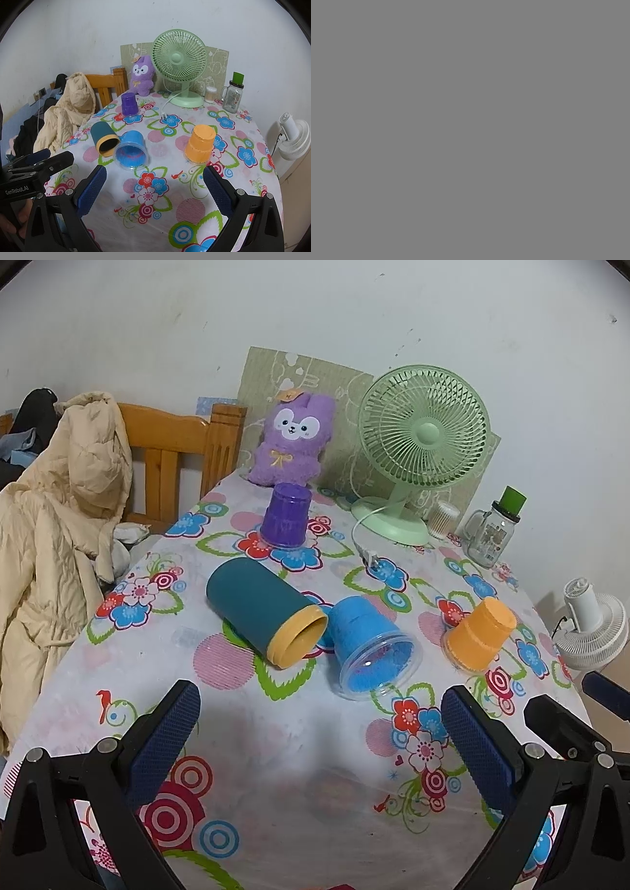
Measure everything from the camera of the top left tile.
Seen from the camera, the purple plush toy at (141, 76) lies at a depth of 54.6 cm.
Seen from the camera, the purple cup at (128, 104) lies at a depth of 41.8 cm.
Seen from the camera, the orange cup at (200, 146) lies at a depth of 24.1 cm.
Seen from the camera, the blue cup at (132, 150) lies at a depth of 29.3 cm.
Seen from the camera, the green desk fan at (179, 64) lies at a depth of 35.8 cm.
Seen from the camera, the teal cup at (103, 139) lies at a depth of 26.9 cm.
